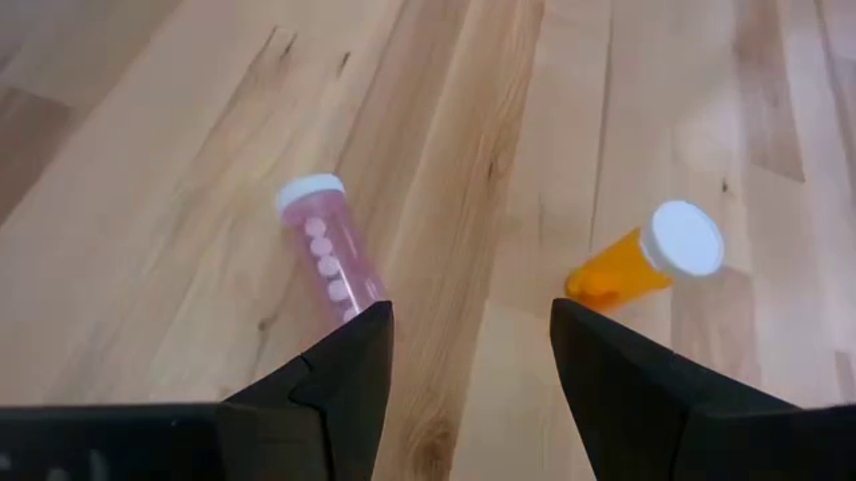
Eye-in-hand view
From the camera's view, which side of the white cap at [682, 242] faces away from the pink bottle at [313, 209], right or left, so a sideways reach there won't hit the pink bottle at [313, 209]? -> right
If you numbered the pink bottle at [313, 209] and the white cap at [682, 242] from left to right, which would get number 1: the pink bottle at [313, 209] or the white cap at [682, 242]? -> the pink bottle
